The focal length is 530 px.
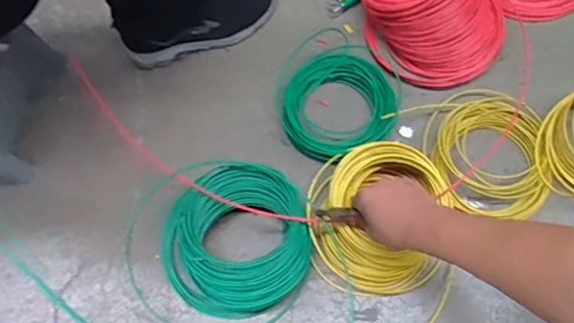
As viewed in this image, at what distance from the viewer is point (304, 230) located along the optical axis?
0.739 metres

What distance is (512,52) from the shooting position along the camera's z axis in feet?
2.718

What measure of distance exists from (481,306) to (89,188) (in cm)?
63.0

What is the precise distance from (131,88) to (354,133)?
1.262ft

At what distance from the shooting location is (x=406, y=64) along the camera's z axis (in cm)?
85.2

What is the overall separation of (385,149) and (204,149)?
0.293 meters

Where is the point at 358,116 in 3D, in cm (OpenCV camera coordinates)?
(11.7, -7.1, 83.6)

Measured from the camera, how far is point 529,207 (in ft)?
2.519

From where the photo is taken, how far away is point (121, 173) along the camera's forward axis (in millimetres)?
882

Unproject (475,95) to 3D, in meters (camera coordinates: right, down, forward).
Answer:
(0.304, -0.107, 0.812)

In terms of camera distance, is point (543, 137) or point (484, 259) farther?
point (543, 137)

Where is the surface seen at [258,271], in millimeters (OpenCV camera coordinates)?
(-35, 148, 712)

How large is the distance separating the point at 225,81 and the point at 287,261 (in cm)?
33.8

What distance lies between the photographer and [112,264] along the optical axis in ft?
2.715

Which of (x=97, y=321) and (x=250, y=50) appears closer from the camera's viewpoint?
(x=97, y=321)

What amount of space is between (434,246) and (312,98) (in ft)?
1.294

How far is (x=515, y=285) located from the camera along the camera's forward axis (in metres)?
0.438

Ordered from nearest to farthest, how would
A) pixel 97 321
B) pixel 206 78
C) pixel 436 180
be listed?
pixel 436 180 < pixel 97 321 < pixel 206 78

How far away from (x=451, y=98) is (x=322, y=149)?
22.3 cm

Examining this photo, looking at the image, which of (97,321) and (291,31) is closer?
(97,321)

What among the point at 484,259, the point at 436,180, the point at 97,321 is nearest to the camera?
the point at 484,259

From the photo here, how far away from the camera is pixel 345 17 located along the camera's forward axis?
0.906m

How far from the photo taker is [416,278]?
0.734 meters
